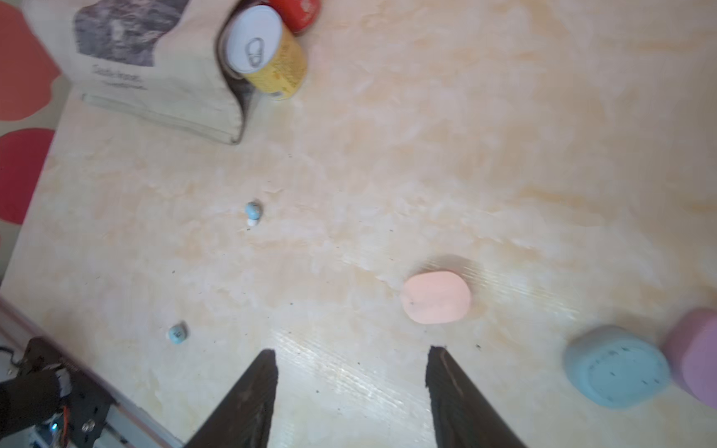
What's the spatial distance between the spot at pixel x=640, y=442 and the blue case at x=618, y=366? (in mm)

approximately 59 millimeters

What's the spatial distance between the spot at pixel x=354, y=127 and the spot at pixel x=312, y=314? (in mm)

approximately 203 millimeters

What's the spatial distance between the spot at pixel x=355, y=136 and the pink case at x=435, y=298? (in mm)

approximately 183 millimeters

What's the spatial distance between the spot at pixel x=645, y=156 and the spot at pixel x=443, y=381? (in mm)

approximately 278 millimeters

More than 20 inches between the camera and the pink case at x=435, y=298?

no

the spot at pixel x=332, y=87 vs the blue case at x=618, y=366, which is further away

the spot at pixel x=332, y=87

